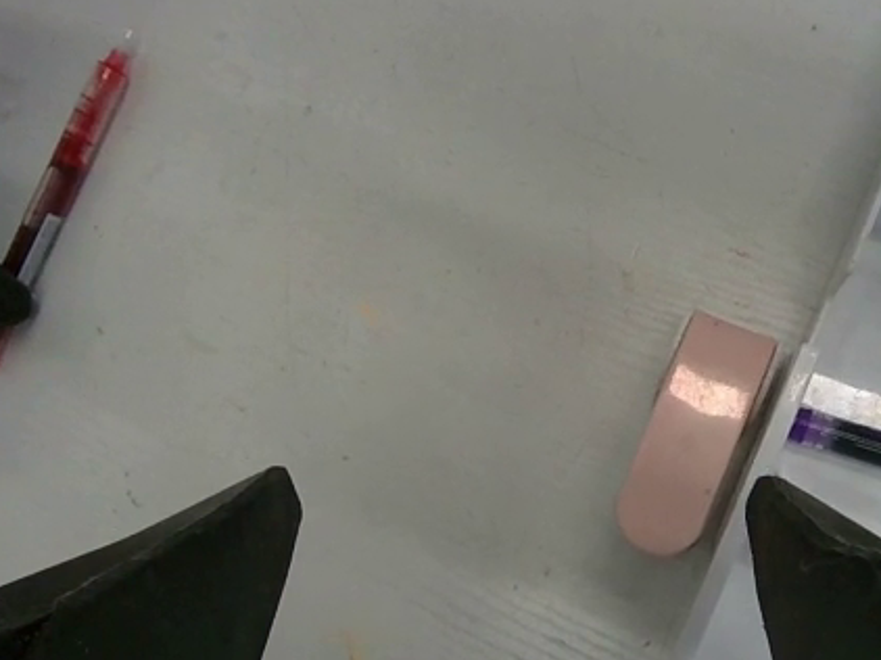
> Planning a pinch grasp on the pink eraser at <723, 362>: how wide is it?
~0.02 metres
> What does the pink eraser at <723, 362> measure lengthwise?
~0.06 metres
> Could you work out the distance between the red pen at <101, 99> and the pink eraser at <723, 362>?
~0.22 metres
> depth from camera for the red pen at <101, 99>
~0.27 metres
